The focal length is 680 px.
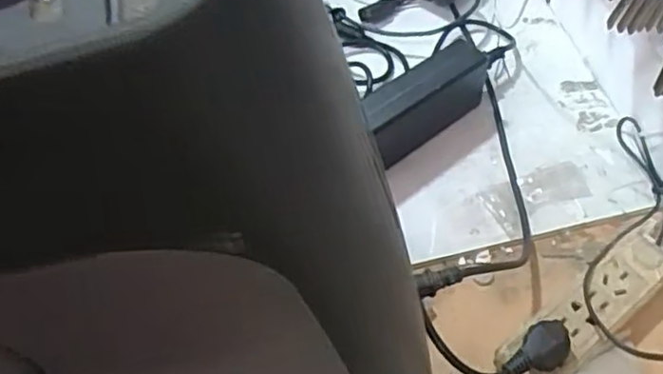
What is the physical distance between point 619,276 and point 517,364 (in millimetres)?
135

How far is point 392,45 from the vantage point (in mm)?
750

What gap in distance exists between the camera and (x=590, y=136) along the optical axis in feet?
2.160

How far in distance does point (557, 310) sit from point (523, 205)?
0.381 ft

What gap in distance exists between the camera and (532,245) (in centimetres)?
58.6

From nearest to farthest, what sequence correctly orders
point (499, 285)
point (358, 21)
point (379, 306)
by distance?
point (379, 306)
point (499, 285)
point (358, 21)

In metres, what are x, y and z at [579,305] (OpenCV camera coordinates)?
(0.199, 0.095, 0.526)

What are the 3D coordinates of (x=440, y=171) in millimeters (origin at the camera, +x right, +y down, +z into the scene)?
(107, -15, 648)

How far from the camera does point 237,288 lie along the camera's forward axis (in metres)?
0.211

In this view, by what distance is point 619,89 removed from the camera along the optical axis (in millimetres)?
669

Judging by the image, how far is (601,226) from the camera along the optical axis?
0.600 meters

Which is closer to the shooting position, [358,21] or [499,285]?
[499,285]

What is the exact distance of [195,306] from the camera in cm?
21.6

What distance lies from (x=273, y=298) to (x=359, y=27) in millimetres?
572

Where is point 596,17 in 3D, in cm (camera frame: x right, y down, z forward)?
(28.7, -18.4, 69.3)

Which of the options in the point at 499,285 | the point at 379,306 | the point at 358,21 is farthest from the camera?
the point at 358,21

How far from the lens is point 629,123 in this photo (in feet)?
2.141

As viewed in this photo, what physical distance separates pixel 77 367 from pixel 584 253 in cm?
46.5

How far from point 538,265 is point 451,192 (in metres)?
0.105

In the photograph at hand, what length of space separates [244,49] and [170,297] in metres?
0.089

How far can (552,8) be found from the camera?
77.3cm

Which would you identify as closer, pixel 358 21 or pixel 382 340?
pixel 382 340
